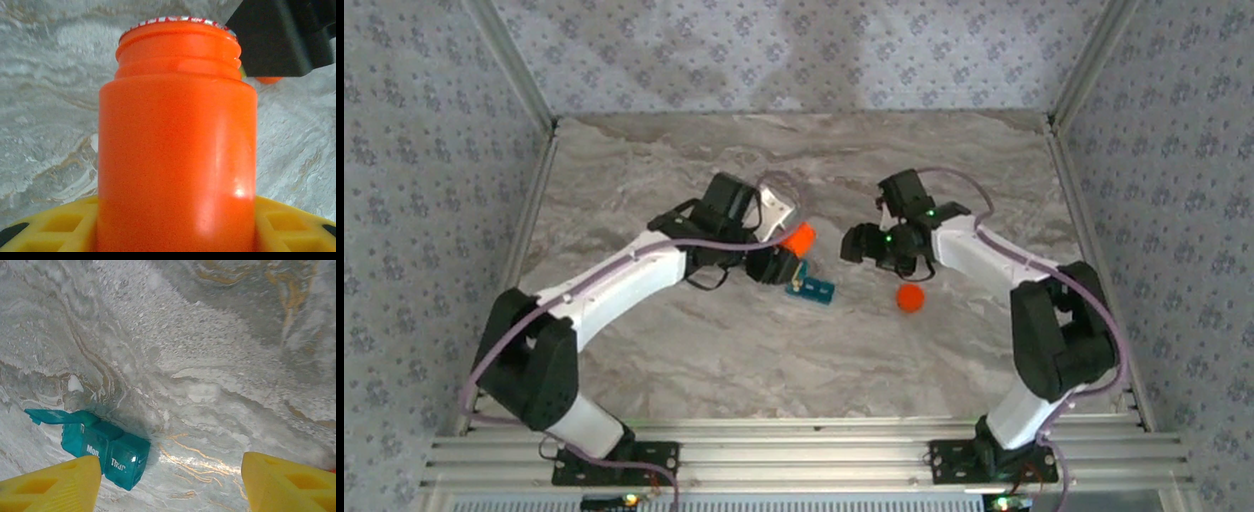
Query: How far do the arm's fingertips sit from the teal pill box at <107, 452> (mm)? A rough figure will do.
Result: roughly 97mm
